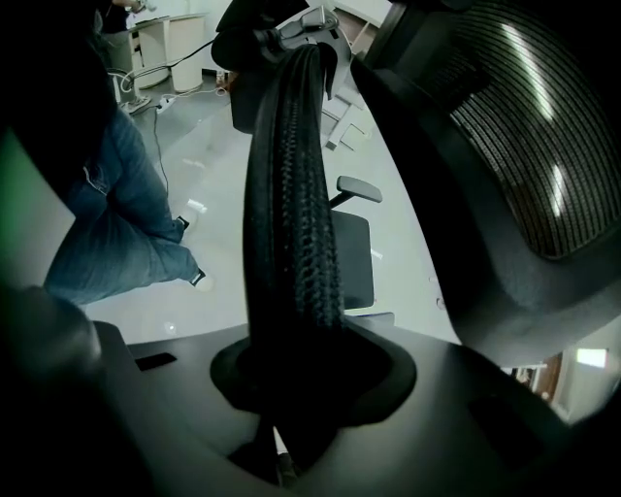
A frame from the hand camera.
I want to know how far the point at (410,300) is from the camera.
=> Approx. 1538 mm
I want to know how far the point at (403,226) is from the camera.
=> Approx. 1761 mm
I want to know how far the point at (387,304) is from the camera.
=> Approx. 1375 mm
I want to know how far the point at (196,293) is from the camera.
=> Approx. 752 mm
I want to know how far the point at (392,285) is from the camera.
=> Approx. 1457 mm
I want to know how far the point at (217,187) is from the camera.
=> Approx. 992 mm
